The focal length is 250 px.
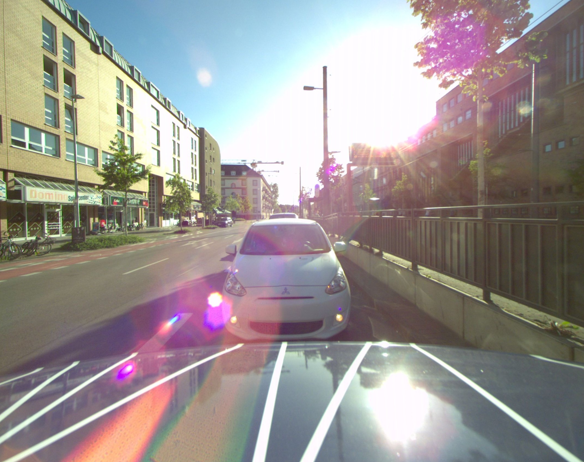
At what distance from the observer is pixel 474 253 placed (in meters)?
2.70

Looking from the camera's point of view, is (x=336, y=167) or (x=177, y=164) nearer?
(x=336, y=167)

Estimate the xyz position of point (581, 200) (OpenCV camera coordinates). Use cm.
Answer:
(2637, -281, 2344)

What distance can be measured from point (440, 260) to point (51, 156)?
2559 cm

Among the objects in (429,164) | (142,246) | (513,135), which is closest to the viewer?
(142,246)

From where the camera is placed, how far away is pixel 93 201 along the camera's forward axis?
69.8 feet

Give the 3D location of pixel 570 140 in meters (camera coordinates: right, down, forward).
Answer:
(26.41, -8.59, 24.07)

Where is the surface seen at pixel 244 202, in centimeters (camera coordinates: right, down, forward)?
(-1395, -822, 7079)

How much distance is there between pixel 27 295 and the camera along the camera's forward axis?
584 centimetres

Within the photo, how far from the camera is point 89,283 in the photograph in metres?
6.71

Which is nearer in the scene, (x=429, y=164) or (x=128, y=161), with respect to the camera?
(x=128, y=161)

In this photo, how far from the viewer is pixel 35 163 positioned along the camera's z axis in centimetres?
1661

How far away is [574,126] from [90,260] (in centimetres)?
3893

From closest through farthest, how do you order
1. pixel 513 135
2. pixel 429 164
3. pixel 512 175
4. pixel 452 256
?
pixel 452 256, pixel 512 175, pixel 513 135, pixel 429 164

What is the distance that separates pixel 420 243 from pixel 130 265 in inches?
382

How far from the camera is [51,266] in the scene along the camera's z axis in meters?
9.48

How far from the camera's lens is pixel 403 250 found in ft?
14.2

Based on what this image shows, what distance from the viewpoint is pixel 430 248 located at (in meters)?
3.51

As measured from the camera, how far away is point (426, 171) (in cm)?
4650

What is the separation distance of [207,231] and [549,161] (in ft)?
123

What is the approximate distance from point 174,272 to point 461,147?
47.2 meters

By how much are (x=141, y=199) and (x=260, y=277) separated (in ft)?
100

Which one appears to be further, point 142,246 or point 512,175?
point 512,175
